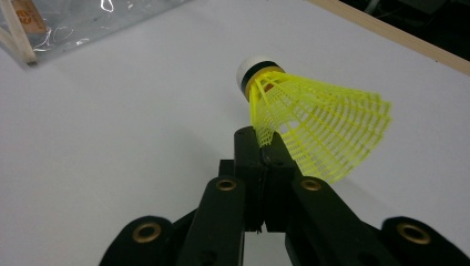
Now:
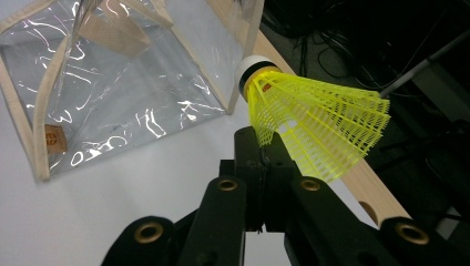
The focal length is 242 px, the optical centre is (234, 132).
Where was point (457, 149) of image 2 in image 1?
[455, 25]
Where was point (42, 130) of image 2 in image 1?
[10, 5]
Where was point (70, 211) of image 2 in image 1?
[69, 83]
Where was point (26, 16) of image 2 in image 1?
out of view
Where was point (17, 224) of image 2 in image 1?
[13, 101]
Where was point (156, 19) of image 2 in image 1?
out of view
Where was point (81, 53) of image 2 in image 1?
out of view
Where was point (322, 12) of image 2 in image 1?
out of view
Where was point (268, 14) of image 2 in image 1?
out of view
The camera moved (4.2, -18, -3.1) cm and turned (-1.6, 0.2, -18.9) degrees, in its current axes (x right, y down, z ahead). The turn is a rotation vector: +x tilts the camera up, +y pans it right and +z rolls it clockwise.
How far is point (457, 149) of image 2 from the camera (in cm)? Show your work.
Match in image 1: (455, 25)
Lens distortion: small
Without the rotation = (455, 25) rotated by (1.6, -0.2, 18.9) degrees = (479, 95)
Disparity in y = 95 - 149 = -54 px
Pixels from centre = 95 - 132 = -37 px
Depth = (focal length × move down - pixels from centre × move ahead) / disparity = (242 × (-18) - (-37) × (-3.1)) / (-54) = (-4356 - 114.7) / (-54) = -4470.7 / (-54) = 82.8 cm
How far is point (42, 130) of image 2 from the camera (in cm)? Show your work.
Match in image 1: (10, 5)
Lens distortion: small
Without the rotation = (10, 5) rotated by (1.6, -0.2, 18.9) degrees = (60, -72)
Disparity in y = -72 - 130 = -202 px
Pixels from centre = -72 - 132 = -204 px
Depth = (focal length × move down - pixels from centre × move ahead) / disparity = (242 × (-18) - (-204) × (-3.1)) / (-202) = (-4356 - 632.4) / (-202) = -4988.4 / (-202) = 24.7 cm
